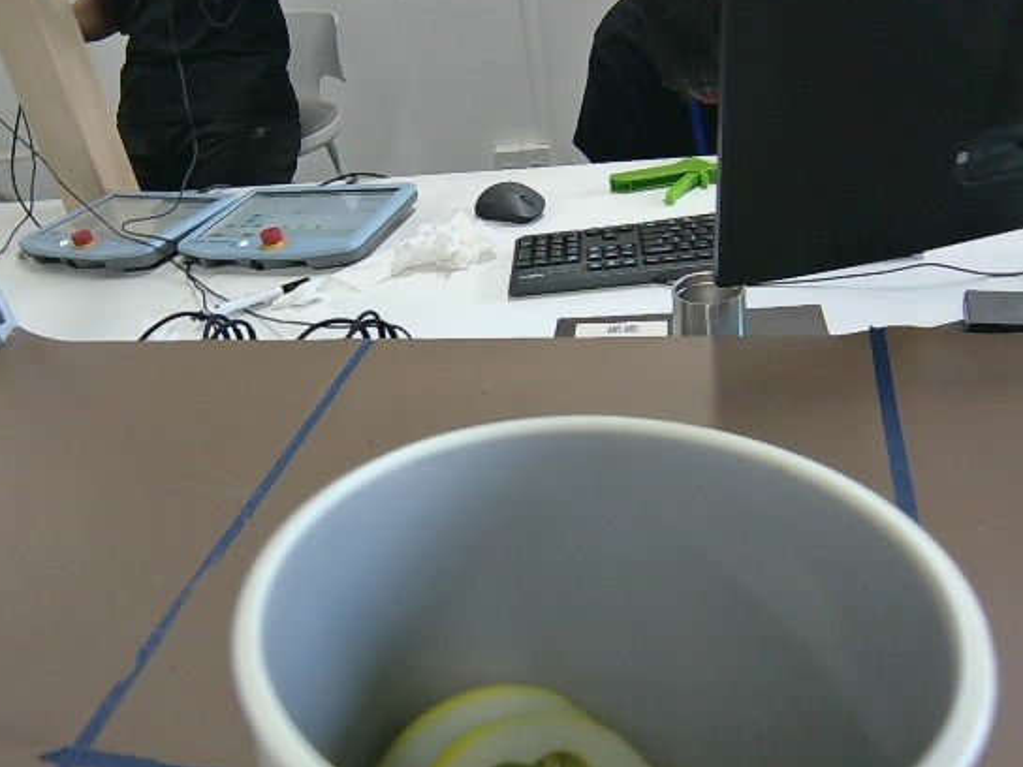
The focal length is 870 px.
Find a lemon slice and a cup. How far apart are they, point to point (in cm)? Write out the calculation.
Lemon slice: at (433, 732), depth ≈ 12.9 cm
Cup: at (741, 610), depth ≈ 12.6 cm
Gap across the image ≈ 4.9 cm
Depth gap = 12.9 - 12.6 = 0.3 cm
Distance = sqrt(gap across the image^2 + depth gap^2) = sqrt(4.9^2 + 0.3^2) = 4.9 cm
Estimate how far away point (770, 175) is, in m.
0.610
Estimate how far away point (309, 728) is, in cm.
11.4
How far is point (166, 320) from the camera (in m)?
1.071
